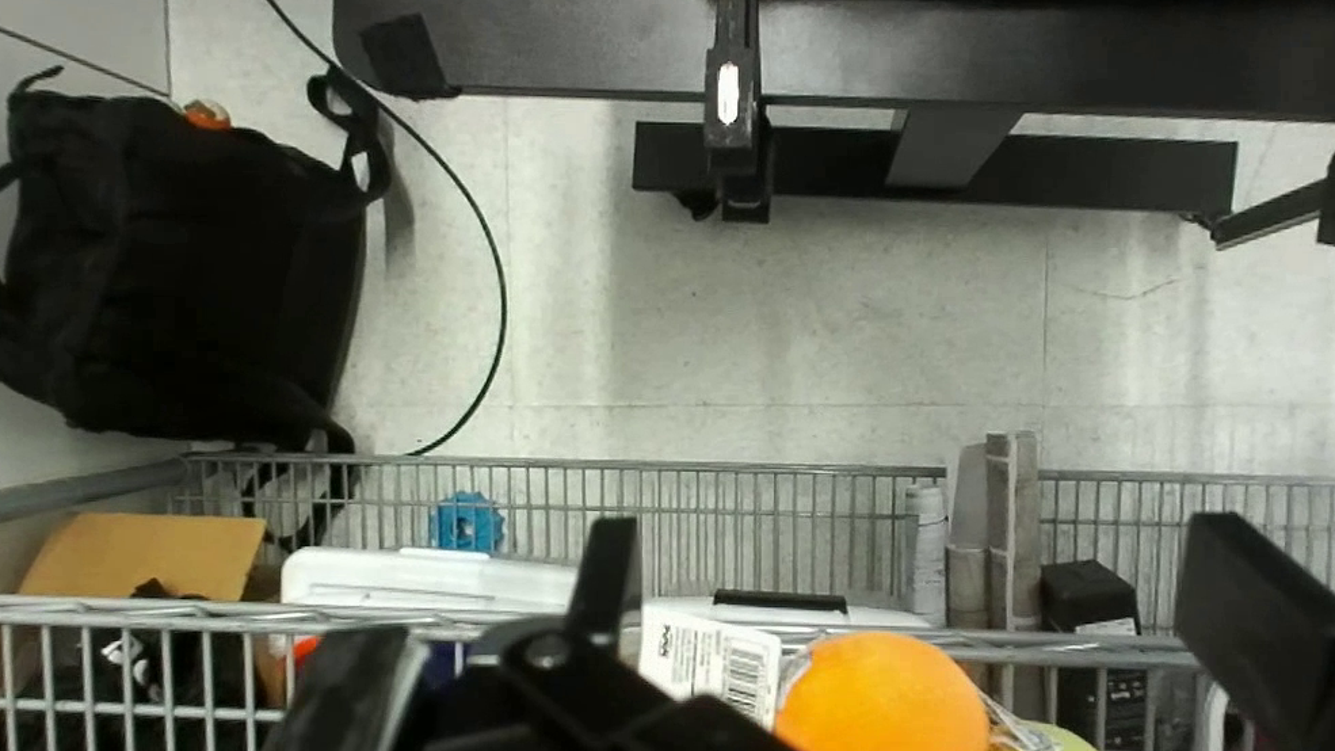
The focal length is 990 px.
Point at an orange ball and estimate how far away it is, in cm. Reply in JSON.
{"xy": [881, 706], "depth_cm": 36.2}
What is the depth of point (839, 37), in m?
0.362
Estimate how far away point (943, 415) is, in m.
1.126
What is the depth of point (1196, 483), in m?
1.003
